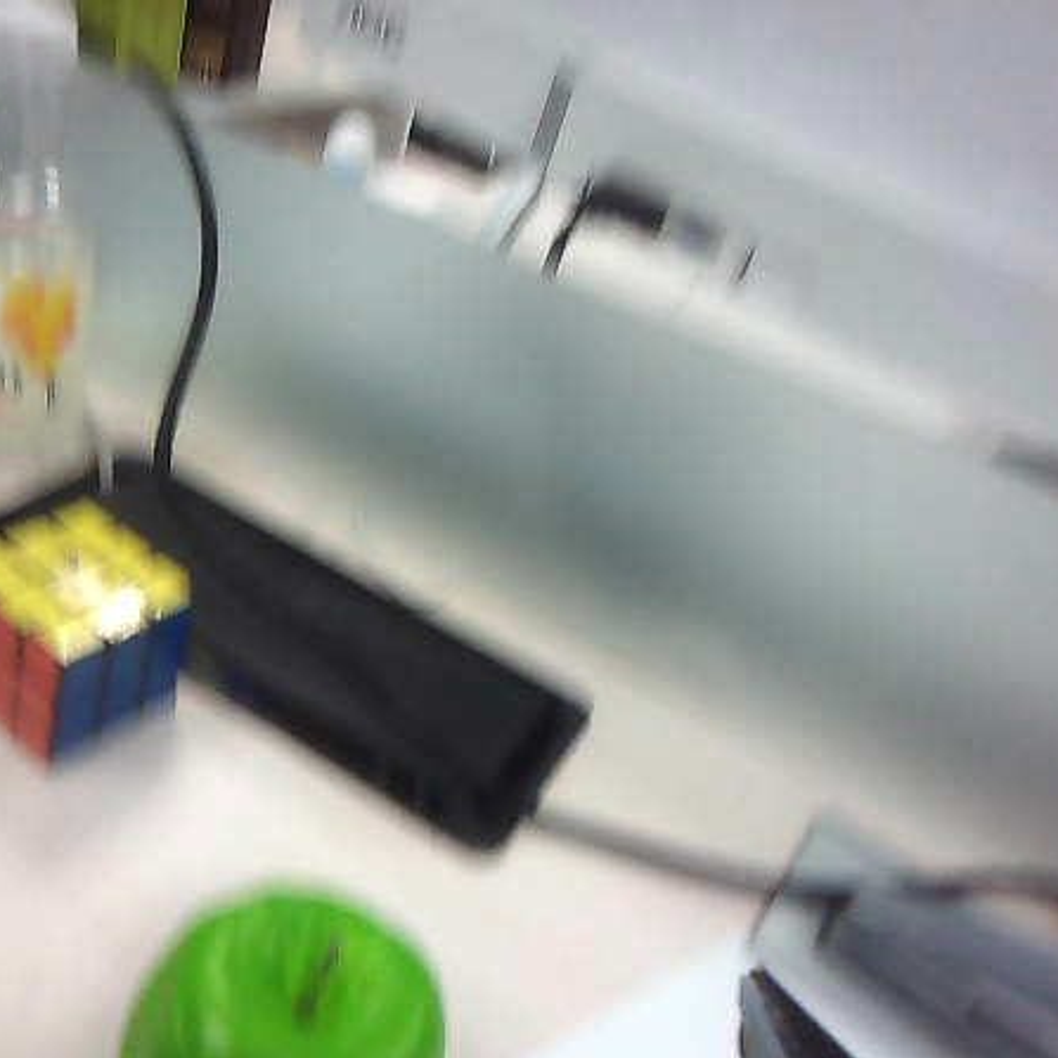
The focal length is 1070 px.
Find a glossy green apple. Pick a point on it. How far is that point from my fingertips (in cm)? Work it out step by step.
Where the fingertips would meet: pixel (318, 983), depth ≈ 9.6 cm
Glossy green apple: pixel (285, 1014), depth ≈ 24.8 cm
Forward = object depth - fingertip depth = 24.8 - 9.6 = 15.2 cm
Right of the fingertips ≈ -2.2 cm
Down from the fingertips ≈ 6.6 cm
Distance = √(forward² + right² + down²) = √(15.2² + (-2.2)² + 6.6²) = 16.7 cm
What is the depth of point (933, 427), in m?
0.397
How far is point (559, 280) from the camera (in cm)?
43.8
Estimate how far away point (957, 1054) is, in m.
0.362
